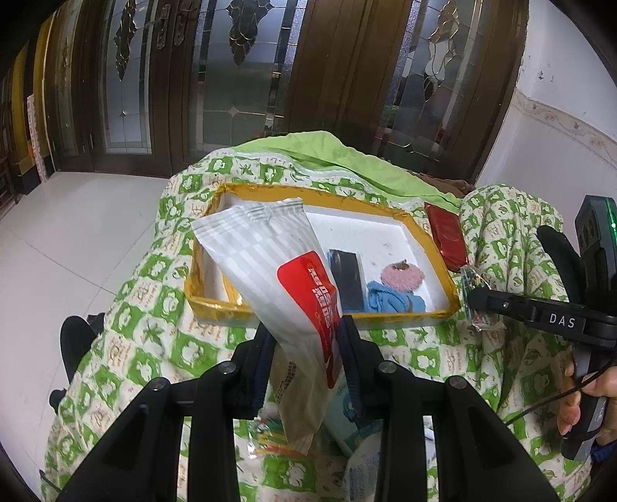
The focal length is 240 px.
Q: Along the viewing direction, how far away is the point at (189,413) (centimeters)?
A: ~6.1 centimeters
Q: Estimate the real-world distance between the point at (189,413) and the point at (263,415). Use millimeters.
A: ~126 millimeters
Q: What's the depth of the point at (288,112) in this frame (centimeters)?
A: ~92.1 centimeters
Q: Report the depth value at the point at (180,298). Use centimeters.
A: ~21.0 centimeters
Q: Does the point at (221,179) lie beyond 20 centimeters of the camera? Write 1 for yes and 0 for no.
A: 1
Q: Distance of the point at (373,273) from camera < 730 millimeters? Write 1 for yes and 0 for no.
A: 1
